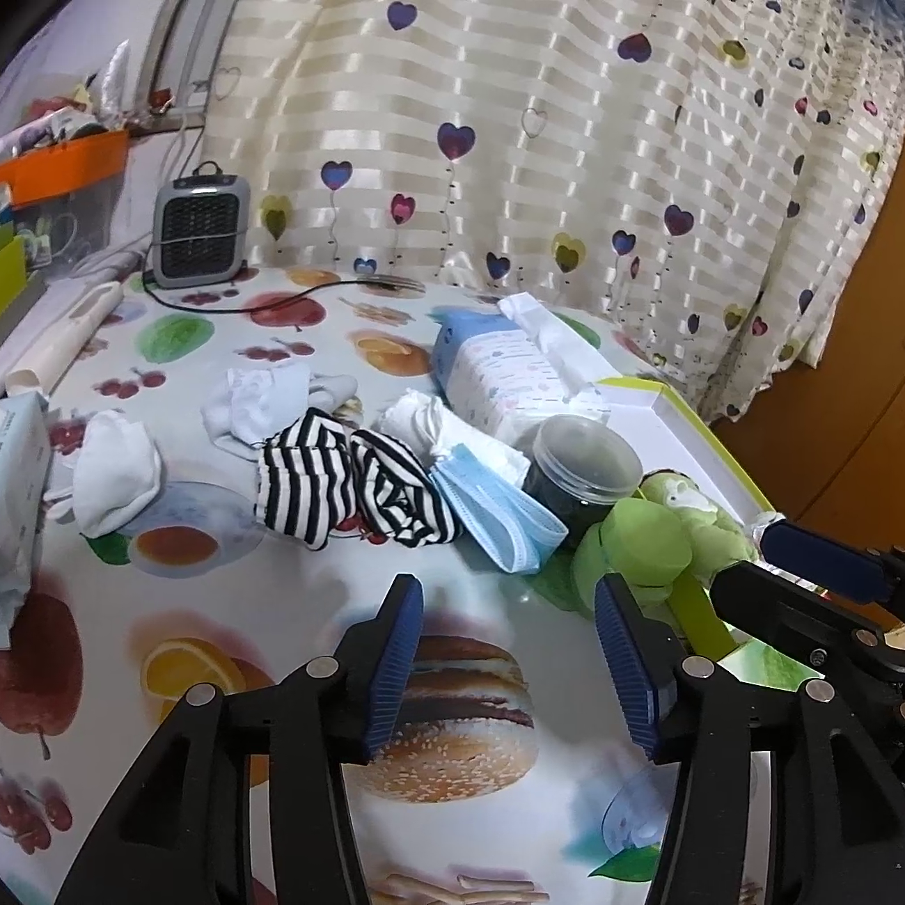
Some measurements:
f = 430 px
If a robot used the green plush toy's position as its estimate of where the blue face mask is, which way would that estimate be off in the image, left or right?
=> right
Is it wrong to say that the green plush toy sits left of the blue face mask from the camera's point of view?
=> yes
